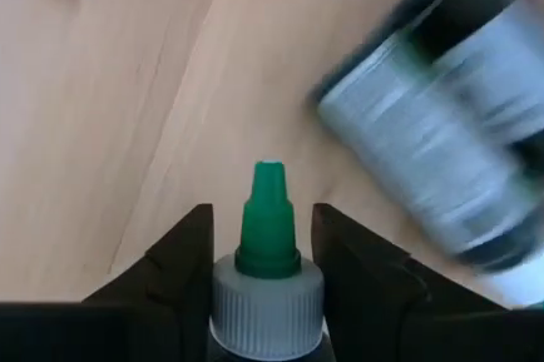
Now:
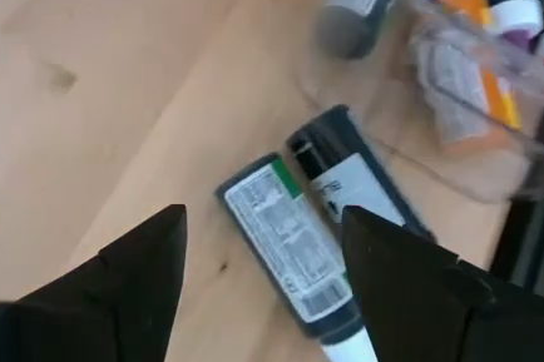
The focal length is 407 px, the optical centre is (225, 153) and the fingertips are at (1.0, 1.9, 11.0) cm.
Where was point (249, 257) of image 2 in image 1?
[358, 177]
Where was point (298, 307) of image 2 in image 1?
[445, 231]
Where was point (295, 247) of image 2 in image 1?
[433, 158]
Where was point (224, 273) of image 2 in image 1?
[330, 197]
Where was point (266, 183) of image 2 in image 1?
[381, 75]
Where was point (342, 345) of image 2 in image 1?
[518, 269]
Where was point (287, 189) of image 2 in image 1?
[413, 79]
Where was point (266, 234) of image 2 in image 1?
[394, 145]
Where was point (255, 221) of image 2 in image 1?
[374, 129]
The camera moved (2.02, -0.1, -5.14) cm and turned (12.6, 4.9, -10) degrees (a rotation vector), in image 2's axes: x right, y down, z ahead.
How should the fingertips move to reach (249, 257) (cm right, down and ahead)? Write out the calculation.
Match in image 1: (358, 177)
Lens distortion: small
Without the rotation = (358, 177) rotated by (-12.6, -4.9, 10) degrees = (311, 288)
Parallax in x = 311 - 249 = 62 px
Pixels from centre = 311 - 225 = 86 px
Depth = (focal length * move right - pixels from centre * move ahead) / parallax = (407 * 2.02 - 86 * (-5.14)) / 62 = (822.14 - (-442.04)) / 62 = 1264.18 / 62 = 20.4 cm
Right of the camera = (x - centre x) * depth / focal length = (249 - 225) * 20.4 / 407 = 1.2 cm
Down from the camera = (y - centre y) * depth / focal length = (257 - 153) * 20.4 / 407 = 5.2 cm
Offset = (right, down, depth) - fingertips = (1.2, 5.2, 20.4) - (1.0, 1.9, 11.0) = (0.2, 3.3, 9.4) cm
Between the fingers? no
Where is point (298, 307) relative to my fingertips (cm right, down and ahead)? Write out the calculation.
Match in image 1: (445, 231)
Lens distortion: small
Without the rotation = (445, 231) rotated by (-12.6, -4.9, 10) degrees = (392, 360)
Parallax in x = 392 - 298 = 94 px
Pixels from centre = 392 - 225 = 167 px
Depth = (focal length * move right - pixels from centre * move ahead) / parallax = (407 * 2.02 - 167 * (-5.14)) / 94 = (822.14 - (-858.38)) / 94 = 1680.52 / 94 = 17.9 cm
Right of the camera = (x - centre x) * depth / focal length = (298 - 225) * 17.9 / 407 = 3.2 cm
Down from the camera = (y - centre y) * depth / focal length = (307 - 153) * 17.9 / 407 = 6.8 cm
Offset = (right, down, depth) - fingertips = (3.2, 6.8, 17.9) - (1.0, 1.9, 11.0) = (2.2, 4.9, 6.9) cm
Between the fingers? no
